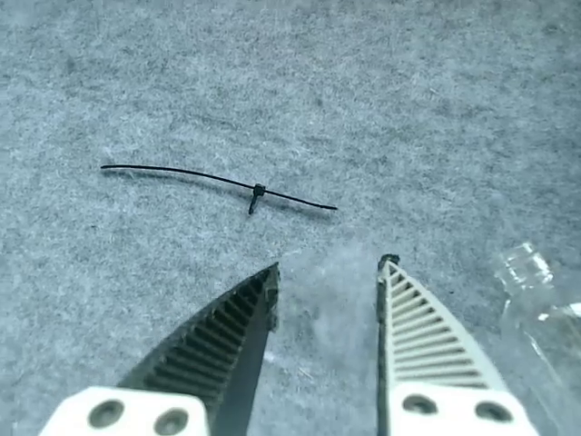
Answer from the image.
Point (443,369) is 0.076 m above the tabletop.
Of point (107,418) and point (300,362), point (107,418) is higher.
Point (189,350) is 0.073 m above the tabletop.
